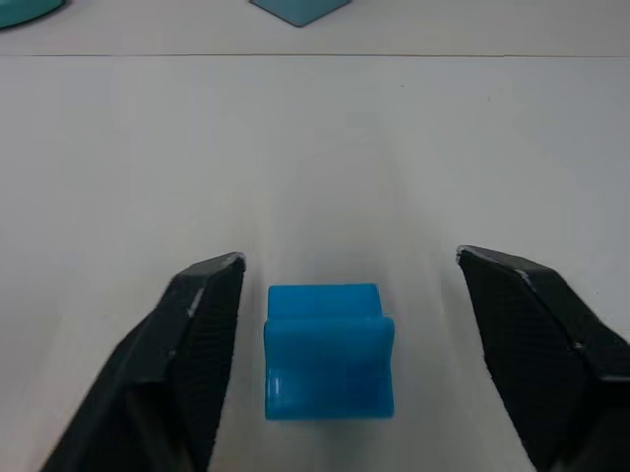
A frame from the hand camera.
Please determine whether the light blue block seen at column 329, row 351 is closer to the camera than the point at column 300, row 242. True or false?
true

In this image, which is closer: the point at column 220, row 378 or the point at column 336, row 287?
point at column 220, row 378

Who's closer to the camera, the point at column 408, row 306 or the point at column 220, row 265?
point at column 220, row 265

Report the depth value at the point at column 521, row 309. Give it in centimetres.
7.2

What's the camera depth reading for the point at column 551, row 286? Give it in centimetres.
7.0

